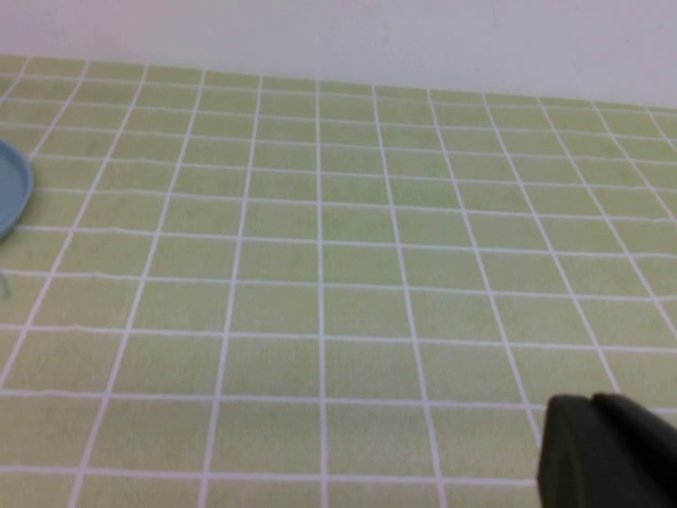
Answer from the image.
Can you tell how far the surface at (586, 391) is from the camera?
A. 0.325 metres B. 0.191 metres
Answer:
A.
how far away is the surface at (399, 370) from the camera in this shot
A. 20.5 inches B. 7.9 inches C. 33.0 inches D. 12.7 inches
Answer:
D.
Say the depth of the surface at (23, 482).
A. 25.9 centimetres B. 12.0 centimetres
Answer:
A.
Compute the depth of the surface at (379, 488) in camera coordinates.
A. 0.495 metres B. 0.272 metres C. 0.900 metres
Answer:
B.
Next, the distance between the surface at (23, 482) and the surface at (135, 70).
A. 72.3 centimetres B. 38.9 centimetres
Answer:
B.
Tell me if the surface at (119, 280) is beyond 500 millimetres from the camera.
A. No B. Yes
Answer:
A.
